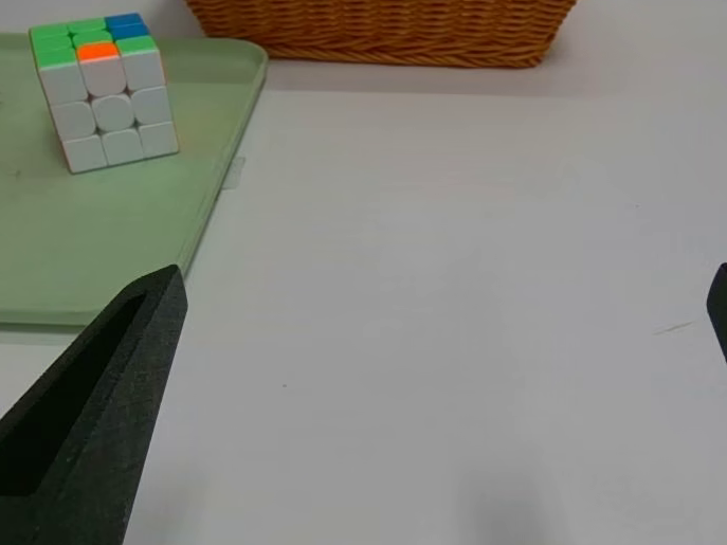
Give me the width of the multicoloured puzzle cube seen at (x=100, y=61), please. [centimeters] approximately 5.3 centimeters
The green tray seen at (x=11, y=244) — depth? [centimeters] approximately 29.7 centimeters
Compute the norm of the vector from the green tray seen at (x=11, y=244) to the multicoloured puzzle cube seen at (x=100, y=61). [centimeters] approximately 9.2 centimeters
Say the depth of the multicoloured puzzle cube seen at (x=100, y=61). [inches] approximately 12.2 inches
